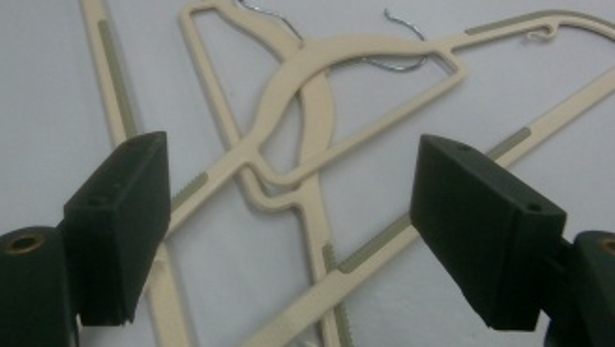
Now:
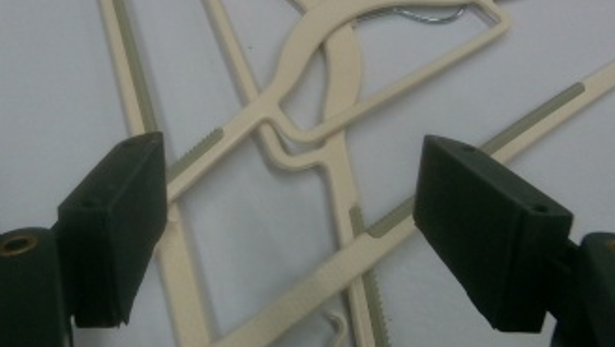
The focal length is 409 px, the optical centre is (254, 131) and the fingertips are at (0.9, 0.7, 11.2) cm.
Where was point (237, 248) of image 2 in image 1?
[220, 285]
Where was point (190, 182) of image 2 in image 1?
[178, 223]
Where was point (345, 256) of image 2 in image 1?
[319, 290]
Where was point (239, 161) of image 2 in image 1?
[222, 203]
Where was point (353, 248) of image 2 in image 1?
[325, 283]
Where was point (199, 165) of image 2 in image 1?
[186, 207]
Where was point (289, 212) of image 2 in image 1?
[268, 252]
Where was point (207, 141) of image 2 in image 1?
[192, 185]
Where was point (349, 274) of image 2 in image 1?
[322, 307]
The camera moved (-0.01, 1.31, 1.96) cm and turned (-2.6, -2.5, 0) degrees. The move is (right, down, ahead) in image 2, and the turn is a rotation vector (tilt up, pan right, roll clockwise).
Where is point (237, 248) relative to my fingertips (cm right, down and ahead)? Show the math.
Same point in image 1: (220, 285)
Lens distortion: small
Without the rotation = (220, 285) rotated by (2.6, 2.5, 0) degrees = (238, 264)
Shift in y = 264 - 248 = 16 px
Pixels from centre = 264 - 131 = 133 px
Depth = (focal length × move down - pixels from centre × move ahead) / shift = (409 × 1.31 - 133 × 1.96) / 16 = (535.79 - 260.68) / 16 = 275.11 / 16 = 17.2 cm
Right of the camera = (x - centre x) × depth / focal length = (237 - 254) × 17.2 / 409 = -0.7 cm
Down from the camera = (y - centre y) × depth / focal length = (248 - 131) × 17.2 / 409 = 4.9 cm
Offset = (right, down, depth) - fingertips = (-0.7, 4.9, 17.2) - (0.9, 0.7, 11.2) = (-1.6, 4.2, 6.0) cm
Would closing now pinch that exact spot? no
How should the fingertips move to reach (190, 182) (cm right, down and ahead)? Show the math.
Same point in image 1: (178, 223)
Lens distortion: small
Without the rotation = (178, 223) rotated by (2.6, 2.5, 0) degrees = (197, 203)
Shift in y = 203 - 182 = 21 px
Pixels from centre = 203 - 131 = 72 px
Depth = (focal length × move down - pixels from centre × move ahead) / shift = (409 × 1.31 - 72 × 1.96) / 21 = (535.79 - 141.12) / 21 = 394.67 / 21 = 18.8 cm
Right of the camera = (x - centre x) × depth / focal length = (190 - 254) × 18.8 / 409 = -2.9 cm
Down from the camera = (y - centre y) × depth / focal length = (182 - 131) × 18.8 / 409 = 2.3 cm
Offset = (right, down, depth) - fingertips = (-2.9, 2.3, 18.8) - (0.9, 0.7, 11.2) = (-3.8, 1.6, 7.6) cm
Would closing now pinch that exact spot? no
